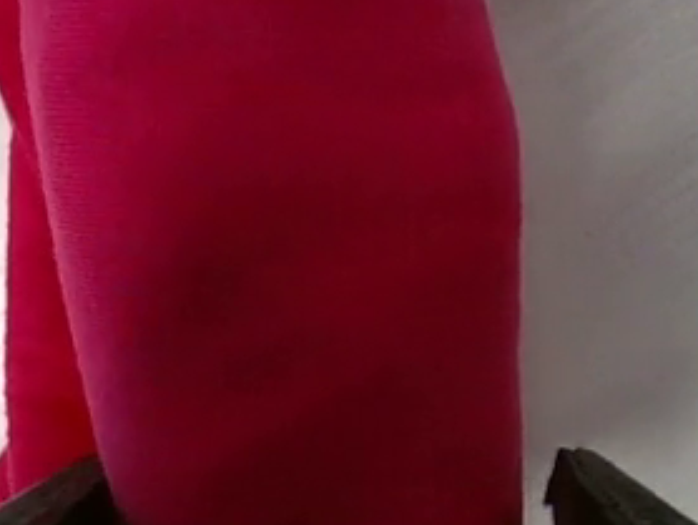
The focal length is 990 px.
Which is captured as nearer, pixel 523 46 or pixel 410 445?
pixel 410 445

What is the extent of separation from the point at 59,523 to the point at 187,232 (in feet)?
0.121

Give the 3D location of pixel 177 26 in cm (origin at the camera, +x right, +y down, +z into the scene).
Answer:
(-1.8, -2.5, 10.7)

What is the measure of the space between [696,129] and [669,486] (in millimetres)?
68

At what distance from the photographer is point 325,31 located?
0.354ft

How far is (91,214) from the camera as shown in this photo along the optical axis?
0.365 ft

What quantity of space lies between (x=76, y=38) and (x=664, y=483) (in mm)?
138

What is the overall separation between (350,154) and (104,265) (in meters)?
0.030

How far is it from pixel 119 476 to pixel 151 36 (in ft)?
0.168

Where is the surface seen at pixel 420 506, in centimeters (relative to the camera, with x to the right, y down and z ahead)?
(0.9, 3.0, 11.7)

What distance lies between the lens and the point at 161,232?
0.110 metres

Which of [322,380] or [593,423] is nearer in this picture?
[322,380]

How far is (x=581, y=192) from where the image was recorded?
17.9 centimetres

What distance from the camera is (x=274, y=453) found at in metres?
0.114

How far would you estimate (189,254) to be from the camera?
0.361 feet

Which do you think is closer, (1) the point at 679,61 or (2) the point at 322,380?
(2) the point at 322,380

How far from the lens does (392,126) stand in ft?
0.365

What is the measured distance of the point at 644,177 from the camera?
0.177m

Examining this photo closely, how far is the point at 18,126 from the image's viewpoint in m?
0.172

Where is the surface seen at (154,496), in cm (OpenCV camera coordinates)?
(-2.3, 2.8, 11.6)

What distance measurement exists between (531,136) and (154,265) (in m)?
0.090
